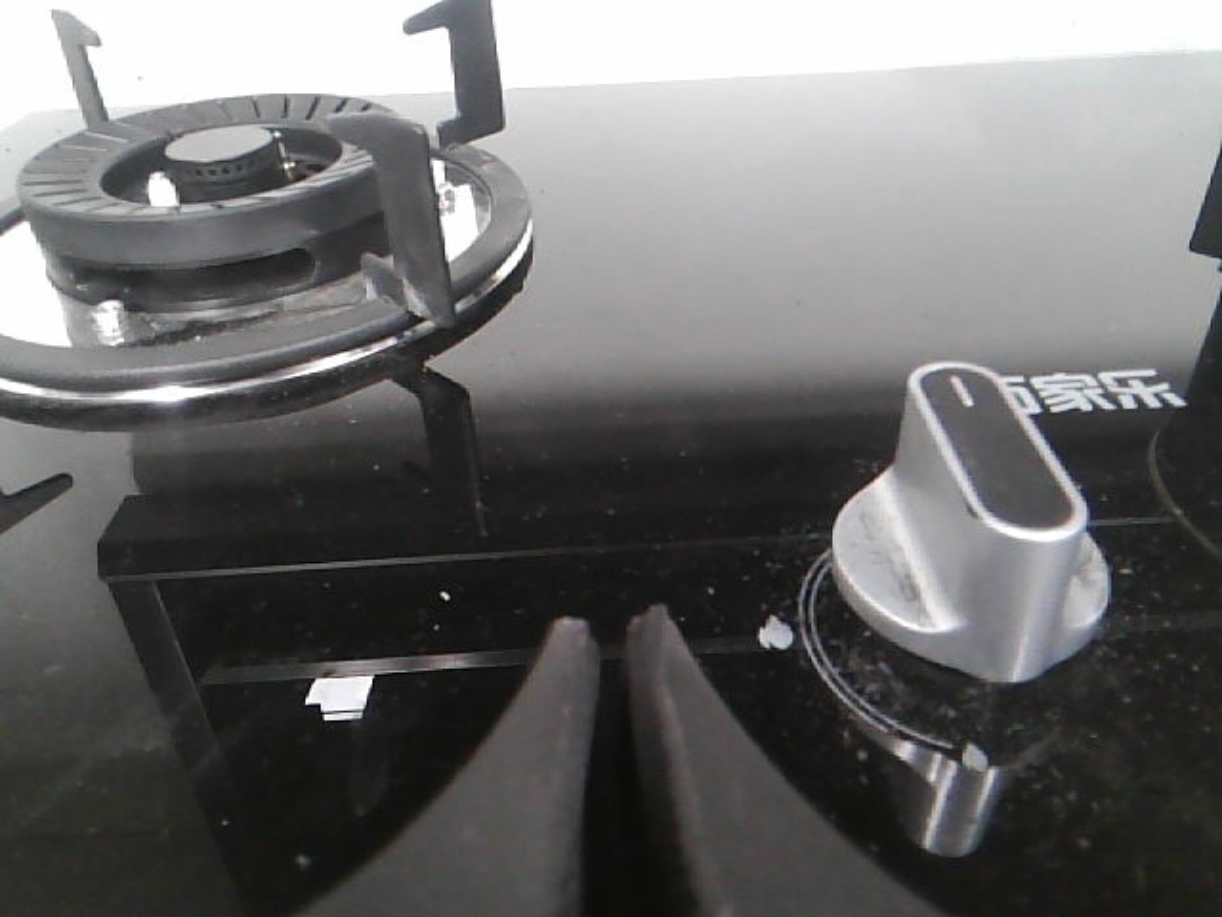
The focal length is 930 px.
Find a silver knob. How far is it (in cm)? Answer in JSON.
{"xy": [965, 554], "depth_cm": 13.5}
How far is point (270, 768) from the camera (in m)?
0.150
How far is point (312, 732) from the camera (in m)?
0.155
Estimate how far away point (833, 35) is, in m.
0.558
